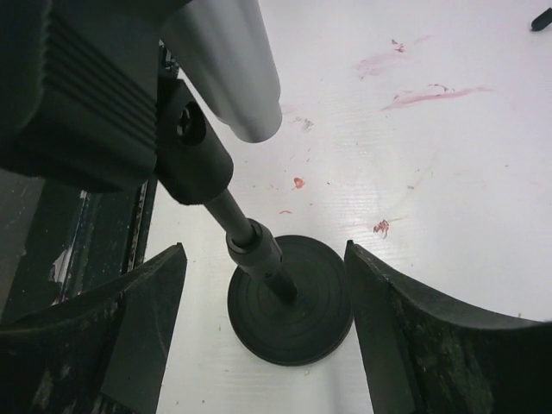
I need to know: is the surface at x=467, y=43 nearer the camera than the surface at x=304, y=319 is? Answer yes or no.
No.
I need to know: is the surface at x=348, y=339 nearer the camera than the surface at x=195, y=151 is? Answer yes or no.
No.
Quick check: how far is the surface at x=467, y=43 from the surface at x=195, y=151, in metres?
0.414 metres.
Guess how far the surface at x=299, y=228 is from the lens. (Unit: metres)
0.323 metres.
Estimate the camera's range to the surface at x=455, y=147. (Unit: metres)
0.330 metres.
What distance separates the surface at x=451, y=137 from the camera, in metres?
0.336 metres.
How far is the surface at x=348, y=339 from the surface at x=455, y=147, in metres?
0.211 metres.
